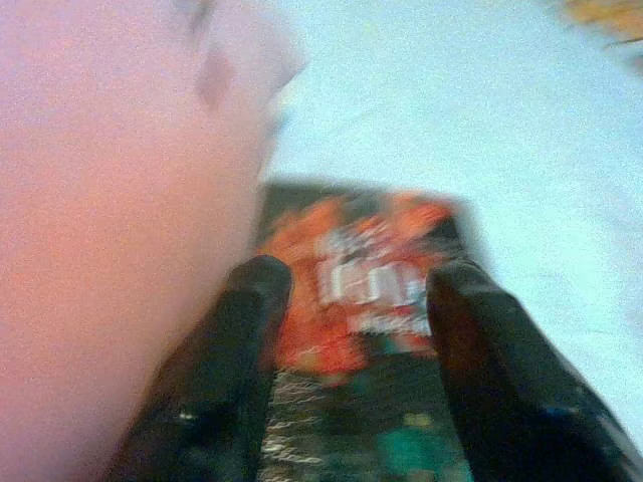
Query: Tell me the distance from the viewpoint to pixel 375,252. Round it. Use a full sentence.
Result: The estimated depth of pixel 375,252 from the camera is 23 cm.
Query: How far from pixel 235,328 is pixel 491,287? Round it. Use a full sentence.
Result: Pixel 491,287 and pixel 235,328 sit about 5 cm from each other.
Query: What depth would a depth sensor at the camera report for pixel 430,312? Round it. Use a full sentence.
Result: The depth of pixel 430,312 is 10 cm.
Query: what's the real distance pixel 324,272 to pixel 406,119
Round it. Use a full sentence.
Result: The vector from pixel 324,272 to pixel 406,119 has a length of 21 cm.
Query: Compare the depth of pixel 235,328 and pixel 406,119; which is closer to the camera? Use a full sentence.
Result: Of pixel 235,328 and pixel 406,119, the one in front from the camera's view is pixel 235,328.
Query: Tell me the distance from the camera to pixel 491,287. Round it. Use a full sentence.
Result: In this image, the depth of pixel 491,287 is roughly 8 cm.
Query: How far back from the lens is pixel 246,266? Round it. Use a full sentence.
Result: The photo places pixel 246,266 at a depth of 8 cm.
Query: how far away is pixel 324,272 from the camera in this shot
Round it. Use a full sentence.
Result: Pixel 324,272 lies at roughly 21 cm from the camera.
